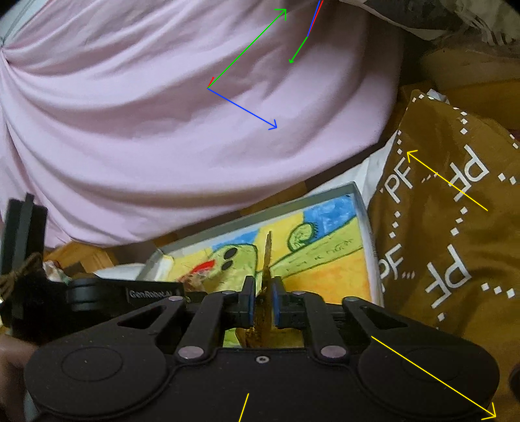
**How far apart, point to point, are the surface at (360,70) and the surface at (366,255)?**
0.289m

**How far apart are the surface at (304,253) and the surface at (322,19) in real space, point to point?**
0.387m

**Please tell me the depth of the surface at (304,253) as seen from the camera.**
0.257m

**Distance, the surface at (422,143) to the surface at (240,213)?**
0.284m

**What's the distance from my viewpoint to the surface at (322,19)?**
0.295m

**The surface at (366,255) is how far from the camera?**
0.205m

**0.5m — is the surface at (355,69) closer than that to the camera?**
Yes

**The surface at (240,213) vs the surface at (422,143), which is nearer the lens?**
The surface at (422,143)

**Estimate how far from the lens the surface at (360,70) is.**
0.300m

